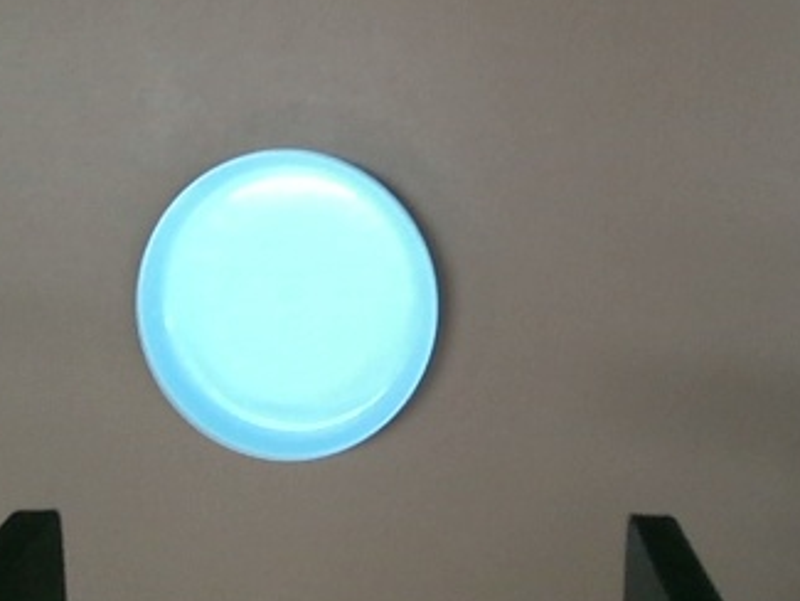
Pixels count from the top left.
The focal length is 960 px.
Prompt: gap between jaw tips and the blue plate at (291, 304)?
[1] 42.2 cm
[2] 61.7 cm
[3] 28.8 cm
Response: 1

